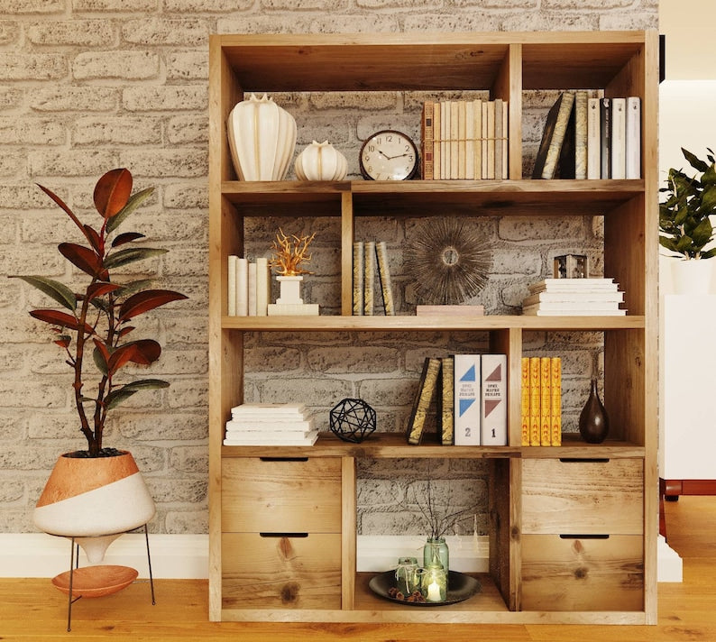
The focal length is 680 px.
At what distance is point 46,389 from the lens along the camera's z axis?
2367mm

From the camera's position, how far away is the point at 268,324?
1.93m

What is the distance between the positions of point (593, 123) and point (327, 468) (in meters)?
1.24

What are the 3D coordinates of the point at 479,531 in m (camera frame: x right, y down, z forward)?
(0.42, 0.73, 2.35)

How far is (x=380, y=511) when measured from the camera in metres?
2.36

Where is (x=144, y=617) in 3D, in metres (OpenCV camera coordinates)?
(-0.62, 0.86, 1.97)

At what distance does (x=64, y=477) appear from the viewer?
1936mm

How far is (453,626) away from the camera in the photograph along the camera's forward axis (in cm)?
192

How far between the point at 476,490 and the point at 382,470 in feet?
1.08

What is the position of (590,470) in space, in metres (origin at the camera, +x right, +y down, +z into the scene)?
(0.65, 0.42, 1.92)

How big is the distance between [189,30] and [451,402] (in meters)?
1.55

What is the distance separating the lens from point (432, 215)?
2.30 metres

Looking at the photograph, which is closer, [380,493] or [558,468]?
[558,468]

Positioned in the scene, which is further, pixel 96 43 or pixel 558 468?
pixel 96 43

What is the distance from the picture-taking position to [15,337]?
93.3 inches

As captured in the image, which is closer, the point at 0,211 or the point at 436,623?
the point at 436,623

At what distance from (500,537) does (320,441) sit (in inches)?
24.6

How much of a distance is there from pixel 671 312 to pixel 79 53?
228cm

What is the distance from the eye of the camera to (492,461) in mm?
2262

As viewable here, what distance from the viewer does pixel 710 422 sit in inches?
97.6

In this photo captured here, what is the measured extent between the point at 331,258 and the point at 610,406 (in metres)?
1.05
